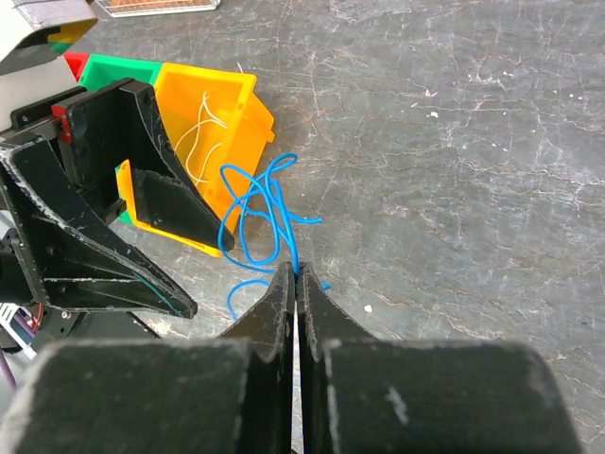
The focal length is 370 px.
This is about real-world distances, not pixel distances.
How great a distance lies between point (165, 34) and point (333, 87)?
281mm

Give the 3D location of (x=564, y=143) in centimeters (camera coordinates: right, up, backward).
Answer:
(23.4, 7.5, -32.3)

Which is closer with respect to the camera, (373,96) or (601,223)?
(601,223)

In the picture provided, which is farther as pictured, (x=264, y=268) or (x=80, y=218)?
(x=264, y=268)

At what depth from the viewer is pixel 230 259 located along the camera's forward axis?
1.340 ft

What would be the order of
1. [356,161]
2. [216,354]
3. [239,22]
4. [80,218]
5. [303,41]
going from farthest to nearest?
[239,22] → [303,41] → [356,161] → [80,218] → [216,354]

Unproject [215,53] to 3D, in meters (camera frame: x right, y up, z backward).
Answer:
(-0.113, 0.229, -0.484)

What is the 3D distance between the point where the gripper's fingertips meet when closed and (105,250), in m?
0.104

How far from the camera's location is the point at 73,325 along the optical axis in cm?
45.4

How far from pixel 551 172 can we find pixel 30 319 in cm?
63.3

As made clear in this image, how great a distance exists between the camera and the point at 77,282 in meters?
0.208

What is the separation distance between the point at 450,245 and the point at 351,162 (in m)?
0.129

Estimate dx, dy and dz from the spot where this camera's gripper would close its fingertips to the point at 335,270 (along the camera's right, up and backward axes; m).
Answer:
(0.036, -0.025, -0.218)

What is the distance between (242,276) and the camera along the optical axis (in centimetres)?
40.0

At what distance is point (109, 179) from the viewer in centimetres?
23.9

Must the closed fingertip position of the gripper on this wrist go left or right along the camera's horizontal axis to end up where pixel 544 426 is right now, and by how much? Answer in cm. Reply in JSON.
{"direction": "right", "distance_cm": 2.2}

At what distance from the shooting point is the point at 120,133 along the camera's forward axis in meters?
0.228

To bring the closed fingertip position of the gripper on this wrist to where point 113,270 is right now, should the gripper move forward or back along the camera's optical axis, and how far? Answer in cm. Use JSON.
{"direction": "forward", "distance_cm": 5.2}

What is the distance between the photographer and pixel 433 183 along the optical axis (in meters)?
0.354

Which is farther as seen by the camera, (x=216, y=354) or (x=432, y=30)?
(x=432, y=30)

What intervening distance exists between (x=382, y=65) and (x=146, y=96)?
0.272m

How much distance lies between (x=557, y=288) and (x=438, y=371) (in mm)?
337

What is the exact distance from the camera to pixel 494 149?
13.45 inches

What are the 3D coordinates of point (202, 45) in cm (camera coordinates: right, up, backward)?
(-13.2, 24.5, -49.5)

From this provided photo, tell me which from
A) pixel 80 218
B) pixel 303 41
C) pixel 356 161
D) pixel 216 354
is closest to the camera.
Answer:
pixel 216 354

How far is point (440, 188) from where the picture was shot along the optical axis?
35.0cm

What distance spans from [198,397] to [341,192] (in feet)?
1.169
